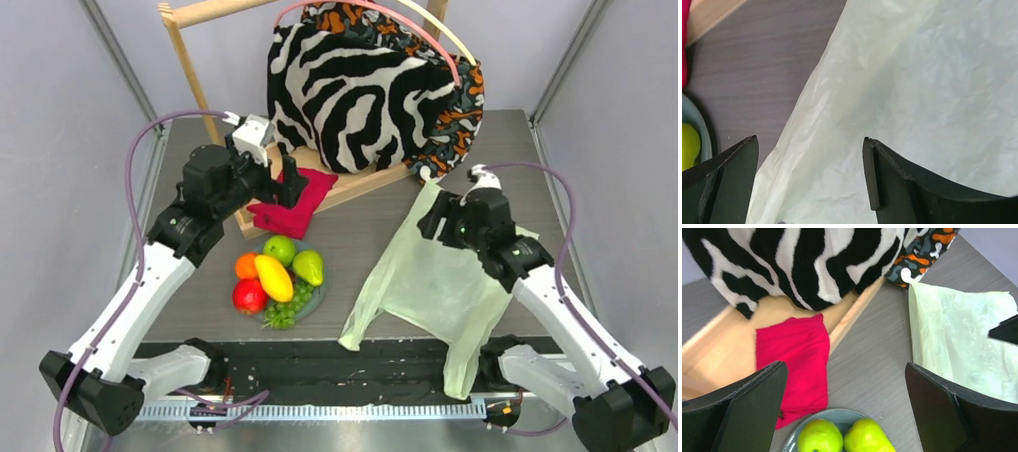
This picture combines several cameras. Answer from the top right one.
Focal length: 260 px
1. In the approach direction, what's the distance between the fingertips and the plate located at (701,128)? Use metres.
0.142
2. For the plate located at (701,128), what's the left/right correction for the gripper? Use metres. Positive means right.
-0.165
